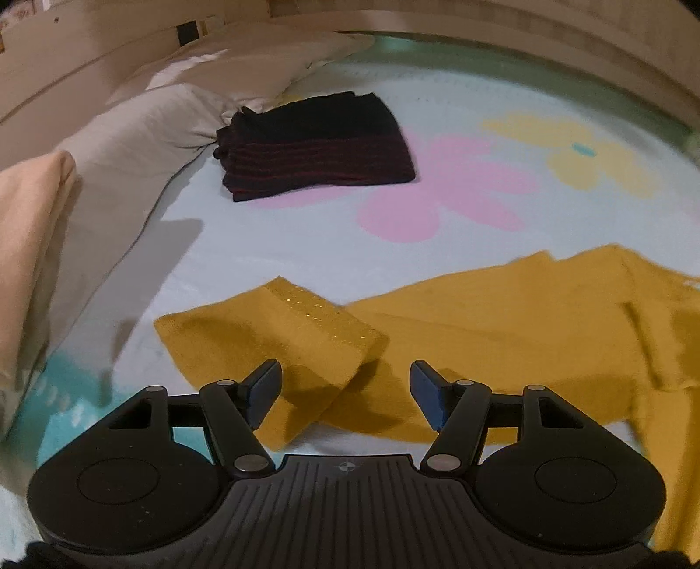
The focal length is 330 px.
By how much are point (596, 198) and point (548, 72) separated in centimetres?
70.5

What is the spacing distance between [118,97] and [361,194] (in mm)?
531

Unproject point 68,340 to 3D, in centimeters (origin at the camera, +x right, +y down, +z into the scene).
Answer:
(-25.3, 3.7, 21.5)

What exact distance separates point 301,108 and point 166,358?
14.96 inches

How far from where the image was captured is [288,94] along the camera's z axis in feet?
1.569

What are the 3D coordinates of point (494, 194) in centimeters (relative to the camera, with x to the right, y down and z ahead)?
(14.4, -10.4, 29.6)

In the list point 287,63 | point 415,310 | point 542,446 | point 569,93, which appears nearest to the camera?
point 542,446

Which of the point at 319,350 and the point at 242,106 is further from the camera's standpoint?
the point at 242,106

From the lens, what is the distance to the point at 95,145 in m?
0.240

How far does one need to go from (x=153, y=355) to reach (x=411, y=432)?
18.1 centimetres

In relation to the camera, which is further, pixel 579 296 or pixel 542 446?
pixel 579 296

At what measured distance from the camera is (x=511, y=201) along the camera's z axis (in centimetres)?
28.9

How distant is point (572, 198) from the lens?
29.6 centimetres

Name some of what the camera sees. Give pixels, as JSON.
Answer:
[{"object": "peach cloth", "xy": [31, 245]}]

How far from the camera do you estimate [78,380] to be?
0.632ft

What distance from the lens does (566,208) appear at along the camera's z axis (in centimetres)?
28.5

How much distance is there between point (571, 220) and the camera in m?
0.272

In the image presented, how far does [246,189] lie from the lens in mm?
306
